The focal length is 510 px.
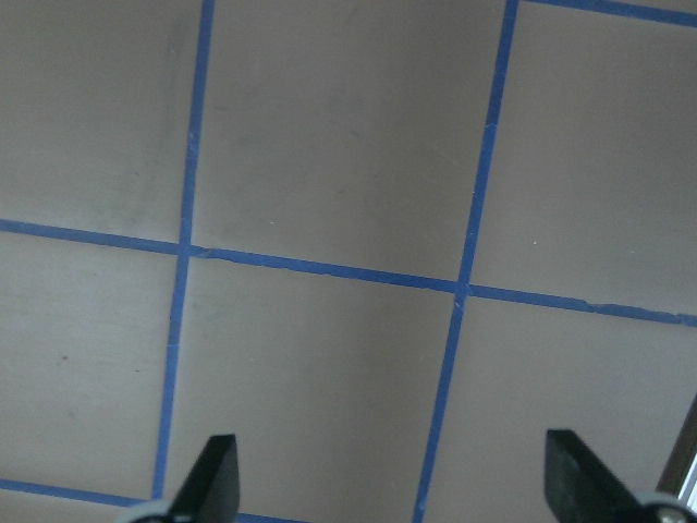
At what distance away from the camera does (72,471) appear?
0.46 meters

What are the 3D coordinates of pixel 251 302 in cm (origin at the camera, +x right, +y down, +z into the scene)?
(-8.5, 3.5, 43.3)

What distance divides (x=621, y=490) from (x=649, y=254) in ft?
1.22

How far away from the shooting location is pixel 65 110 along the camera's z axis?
16.15 inches

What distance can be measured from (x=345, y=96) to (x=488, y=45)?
11.9cm

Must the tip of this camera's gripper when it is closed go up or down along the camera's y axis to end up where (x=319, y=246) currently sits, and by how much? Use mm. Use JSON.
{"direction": "up", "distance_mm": 70}

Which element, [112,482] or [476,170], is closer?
[476,170]

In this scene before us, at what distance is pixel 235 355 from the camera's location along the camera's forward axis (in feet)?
1.44

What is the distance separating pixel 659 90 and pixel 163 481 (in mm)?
538

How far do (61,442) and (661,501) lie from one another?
1.767 ft

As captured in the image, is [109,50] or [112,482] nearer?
[109,50]

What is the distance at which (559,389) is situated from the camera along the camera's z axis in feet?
1.45

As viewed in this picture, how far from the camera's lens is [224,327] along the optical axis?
0.44m

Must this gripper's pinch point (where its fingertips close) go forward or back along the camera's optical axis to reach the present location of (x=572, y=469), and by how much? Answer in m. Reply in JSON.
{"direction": "back", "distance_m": 0.033}

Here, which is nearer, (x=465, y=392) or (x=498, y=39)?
(x=498, y=39)

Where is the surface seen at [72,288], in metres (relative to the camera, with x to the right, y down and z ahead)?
(-0.238, 0.023, 0.432)

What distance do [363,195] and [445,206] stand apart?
0.227ft

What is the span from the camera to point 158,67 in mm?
405

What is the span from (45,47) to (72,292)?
20.0 cm

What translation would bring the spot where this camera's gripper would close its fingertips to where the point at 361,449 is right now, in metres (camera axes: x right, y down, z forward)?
(-0.003, 0.110, 0.292)

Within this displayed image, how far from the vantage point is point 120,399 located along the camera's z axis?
447mm

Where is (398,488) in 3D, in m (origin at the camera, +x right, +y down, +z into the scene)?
(0.043, 0.205, 0.457)

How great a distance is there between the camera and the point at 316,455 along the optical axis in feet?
1.49

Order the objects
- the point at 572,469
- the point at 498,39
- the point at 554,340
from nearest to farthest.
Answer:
the point at 572,469
the point at 498,39
the point at 554,340

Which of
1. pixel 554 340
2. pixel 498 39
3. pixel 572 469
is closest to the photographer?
pixel 572 469

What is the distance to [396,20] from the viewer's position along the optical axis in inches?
15.68

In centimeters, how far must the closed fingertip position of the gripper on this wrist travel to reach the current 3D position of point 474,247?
28.8
